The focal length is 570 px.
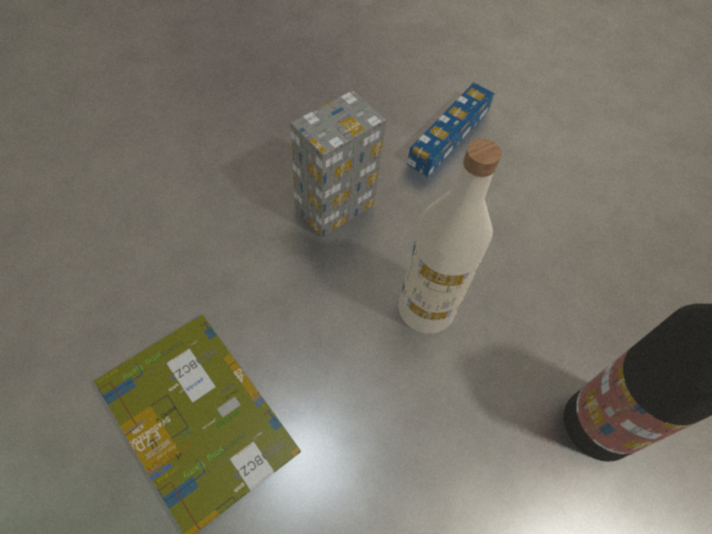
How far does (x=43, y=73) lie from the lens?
93.1 centimetres

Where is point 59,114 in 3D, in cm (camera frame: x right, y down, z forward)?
(-46.4, -23.9, 88.7)

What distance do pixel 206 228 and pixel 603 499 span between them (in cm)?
60.3

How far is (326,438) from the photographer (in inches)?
25.83

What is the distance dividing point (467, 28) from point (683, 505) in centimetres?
84.0

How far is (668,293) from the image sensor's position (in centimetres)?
78.5

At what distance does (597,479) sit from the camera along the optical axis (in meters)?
0.651

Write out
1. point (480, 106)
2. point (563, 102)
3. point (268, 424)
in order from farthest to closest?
point (563, 102), point (480, 106), point (268, 424)

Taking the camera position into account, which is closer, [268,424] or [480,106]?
[268,424]

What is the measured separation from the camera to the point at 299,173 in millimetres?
736

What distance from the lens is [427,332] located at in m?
0.729

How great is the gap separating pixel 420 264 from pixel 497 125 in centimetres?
42.0

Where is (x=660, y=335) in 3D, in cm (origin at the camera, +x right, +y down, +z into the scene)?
(26.6, 6.0, 49.5)

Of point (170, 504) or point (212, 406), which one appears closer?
point (170, 504)

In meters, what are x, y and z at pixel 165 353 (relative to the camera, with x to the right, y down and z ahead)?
(-0.230, 0.105, 0.685)

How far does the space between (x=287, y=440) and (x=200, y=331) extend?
0.573 feet

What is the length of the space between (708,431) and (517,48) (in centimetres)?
70.4

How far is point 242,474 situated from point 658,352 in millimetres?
434

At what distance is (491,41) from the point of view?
3.417 ft

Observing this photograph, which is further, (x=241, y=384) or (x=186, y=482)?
(x=241, y=384)

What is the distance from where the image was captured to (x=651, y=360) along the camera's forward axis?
505 mm

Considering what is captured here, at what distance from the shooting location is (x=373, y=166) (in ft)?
2.462

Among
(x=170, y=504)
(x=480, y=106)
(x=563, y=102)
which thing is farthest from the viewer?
(x=563, y=102)
